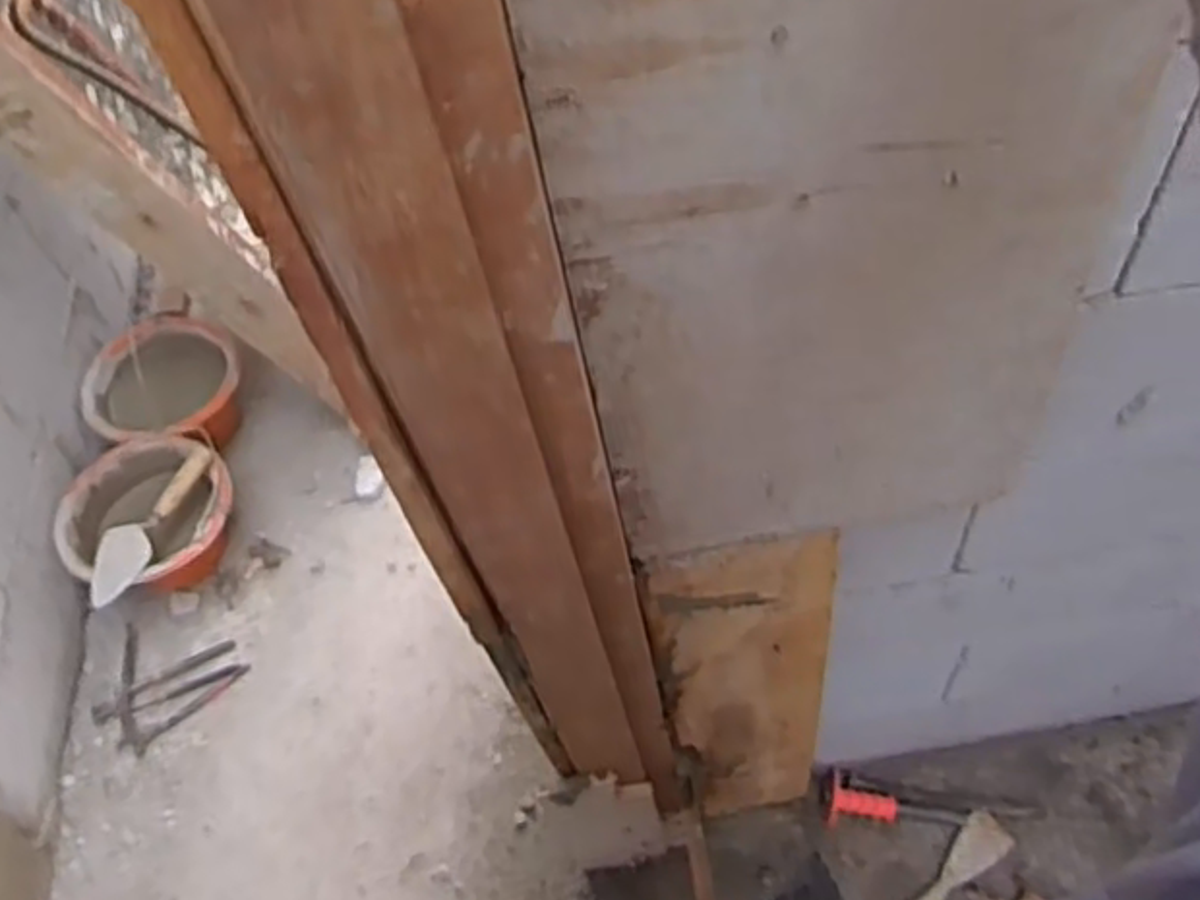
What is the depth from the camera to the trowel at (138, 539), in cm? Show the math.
Edge pixels: (198, 444), (93, 609)
Real size across the view ≈ 30.6 cm
Size in the image = sqrt((198 - 93)^2 + (609 - 444)^2) = 196 px
Focal length ≈ 1080 px
Distance = focal length * real size / size in the image = 1080 * 30.6 / 196 = 168.6 cm
